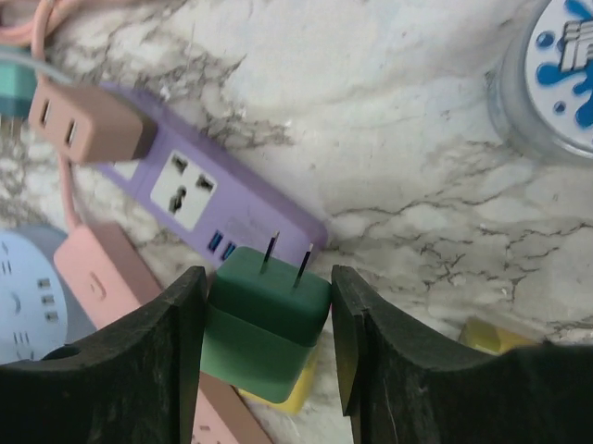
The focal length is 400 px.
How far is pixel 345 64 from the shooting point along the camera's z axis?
8.41 inches

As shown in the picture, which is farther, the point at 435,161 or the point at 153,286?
the point at 153,286

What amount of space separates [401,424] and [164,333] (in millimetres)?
53

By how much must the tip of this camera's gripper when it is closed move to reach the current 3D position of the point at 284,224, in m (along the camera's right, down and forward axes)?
(0.003, -0.018, 0.056)

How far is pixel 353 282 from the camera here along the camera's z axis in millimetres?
121

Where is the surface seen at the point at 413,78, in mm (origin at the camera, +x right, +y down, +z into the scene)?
(59, -73, 204)

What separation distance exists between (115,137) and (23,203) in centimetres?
16.9

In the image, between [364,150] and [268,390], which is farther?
[364,150]

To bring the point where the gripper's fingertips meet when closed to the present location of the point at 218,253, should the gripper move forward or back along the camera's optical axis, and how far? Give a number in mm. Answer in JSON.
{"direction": "forward", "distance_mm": 72}

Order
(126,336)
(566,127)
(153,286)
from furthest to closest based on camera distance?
(153,286) > (566,127) > (126,336)

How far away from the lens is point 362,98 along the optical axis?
21.3cm

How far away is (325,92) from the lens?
0.719ft

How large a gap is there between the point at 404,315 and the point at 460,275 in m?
0.129

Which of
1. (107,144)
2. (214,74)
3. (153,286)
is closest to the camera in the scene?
(107,144)

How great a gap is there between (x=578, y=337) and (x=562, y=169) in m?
0.082

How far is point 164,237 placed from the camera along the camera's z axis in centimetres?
26.8

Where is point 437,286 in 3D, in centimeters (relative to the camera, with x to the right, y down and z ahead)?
(7.5, 3.4, 21.4)

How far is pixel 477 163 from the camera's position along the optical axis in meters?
0.200

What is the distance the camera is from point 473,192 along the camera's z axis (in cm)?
20.2

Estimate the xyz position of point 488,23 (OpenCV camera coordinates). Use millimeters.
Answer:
(90, -94, 190)

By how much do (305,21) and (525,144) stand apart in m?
0.130

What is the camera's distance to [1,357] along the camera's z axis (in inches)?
11.73

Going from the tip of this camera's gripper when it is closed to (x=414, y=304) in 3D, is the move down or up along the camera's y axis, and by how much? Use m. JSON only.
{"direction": "down", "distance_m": 0.026}

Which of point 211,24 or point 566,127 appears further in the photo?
point 211,24

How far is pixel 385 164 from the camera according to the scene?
0.703ft

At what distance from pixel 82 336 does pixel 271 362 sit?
20.8cm

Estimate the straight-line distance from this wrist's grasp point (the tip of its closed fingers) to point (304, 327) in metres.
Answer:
0.026
